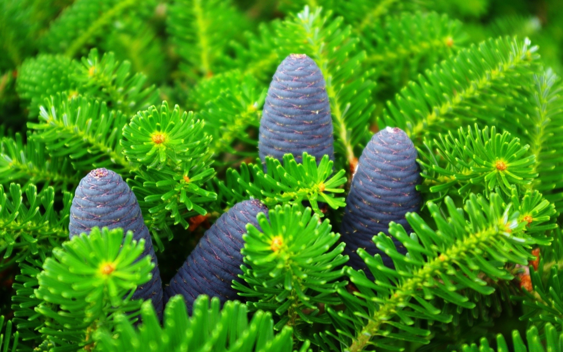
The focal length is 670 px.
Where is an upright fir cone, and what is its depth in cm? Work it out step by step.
Location: (380, 194)
Edge pixels: (356, 269), (401, 129)
Size in pixels = √((401 - 356)² + (269 - 129)²) = 147 px
True size ≈ 5.5 cm
Distance = focal length × true size / size in pixels = 670 × 5.5 / 147 = 25.1 cm
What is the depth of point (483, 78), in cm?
29.4
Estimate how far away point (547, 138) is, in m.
0.285
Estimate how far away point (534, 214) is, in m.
0.232
